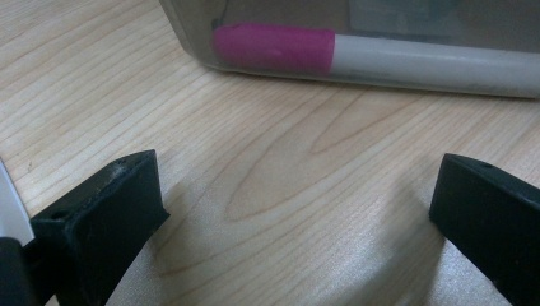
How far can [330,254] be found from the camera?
9.4cm

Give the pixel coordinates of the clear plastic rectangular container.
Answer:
(191, 38)

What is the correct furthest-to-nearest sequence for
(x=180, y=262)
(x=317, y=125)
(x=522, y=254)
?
(x=317, y=125) > (x=180, y=262) > (x=522, y=254)

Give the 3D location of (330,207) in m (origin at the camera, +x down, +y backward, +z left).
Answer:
(0.019, -0.100, -0.022)

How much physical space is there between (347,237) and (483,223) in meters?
0.040

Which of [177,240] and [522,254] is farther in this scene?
[177,240]

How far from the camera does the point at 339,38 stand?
0.339 ft

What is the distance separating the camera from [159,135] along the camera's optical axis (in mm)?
111

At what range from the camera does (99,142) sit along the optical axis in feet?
0.358

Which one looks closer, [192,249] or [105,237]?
[105,237]

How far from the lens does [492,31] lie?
9.8 cm

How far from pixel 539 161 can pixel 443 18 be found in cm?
6.9

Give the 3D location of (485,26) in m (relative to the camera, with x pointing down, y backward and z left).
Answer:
(-0.044, -0.096, -0.075)

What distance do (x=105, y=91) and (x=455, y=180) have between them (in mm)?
135

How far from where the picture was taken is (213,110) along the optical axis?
0.116 meters

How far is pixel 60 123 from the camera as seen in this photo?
0.112m

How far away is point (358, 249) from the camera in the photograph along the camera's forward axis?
94 mm

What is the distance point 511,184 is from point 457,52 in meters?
0.063
